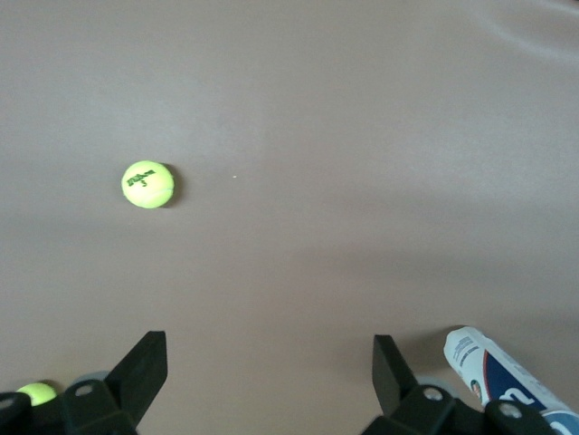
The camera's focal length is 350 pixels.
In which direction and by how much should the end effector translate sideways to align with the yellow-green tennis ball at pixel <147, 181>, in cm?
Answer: 18.9 centimeters to the left
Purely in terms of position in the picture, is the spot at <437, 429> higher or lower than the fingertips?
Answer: lower
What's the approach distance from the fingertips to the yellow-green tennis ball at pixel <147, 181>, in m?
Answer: 0.325 meters
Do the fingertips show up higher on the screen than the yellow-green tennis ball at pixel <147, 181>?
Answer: no
